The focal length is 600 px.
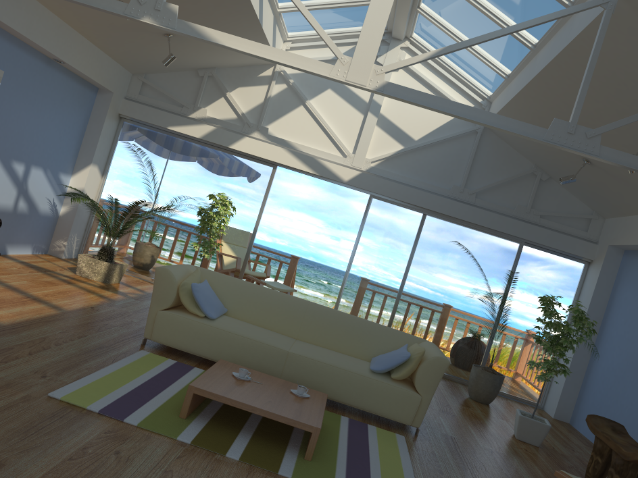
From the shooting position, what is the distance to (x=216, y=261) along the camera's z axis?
7927 millimetres

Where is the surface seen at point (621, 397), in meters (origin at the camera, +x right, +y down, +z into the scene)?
(3.14, 1.65, 6.17)

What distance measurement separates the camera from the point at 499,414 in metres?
6.41

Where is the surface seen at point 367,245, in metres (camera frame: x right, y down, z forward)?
(0.63, 0.08, 7.75)

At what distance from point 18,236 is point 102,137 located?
5.40ft

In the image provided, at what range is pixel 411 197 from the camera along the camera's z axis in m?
7.66

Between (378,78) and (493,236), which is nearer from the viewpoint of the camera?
(378,78)

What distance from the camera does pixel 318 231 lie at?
14390 millimetres

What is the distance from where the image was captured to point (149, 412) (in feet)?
11.1

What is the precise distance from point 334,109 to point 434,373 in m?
4.28

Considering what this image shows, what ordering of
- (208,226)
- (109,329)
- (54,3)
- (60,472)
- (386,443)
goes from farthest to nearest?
(208,226), (54,3), (109,329), (386,443), (60,472)

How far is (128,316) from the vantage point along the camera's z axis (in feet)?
18.3

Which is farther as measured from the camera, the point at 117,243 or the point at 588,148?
the point at 117,243

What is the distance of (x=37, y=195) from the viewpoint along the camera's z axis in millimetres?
7004

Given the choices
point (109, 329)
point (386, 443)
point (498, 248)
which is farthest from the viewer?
point (498, 248)

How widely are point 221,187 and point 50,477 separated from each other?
5763 mm

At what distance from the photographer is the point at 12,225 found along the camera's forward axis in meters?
6.70

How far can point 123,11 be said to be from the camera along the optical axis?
154 inches

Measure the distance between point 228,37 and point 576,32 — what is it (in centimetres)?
260

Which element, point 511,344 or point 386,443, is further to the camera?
point 511,344

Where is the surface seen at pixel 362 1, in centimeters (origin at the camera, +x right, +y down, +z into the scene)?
(49, -269, 679)

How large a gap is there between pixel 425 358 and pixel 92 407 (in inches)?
99.6

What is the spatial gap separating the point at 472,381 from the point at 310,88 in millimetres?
4188
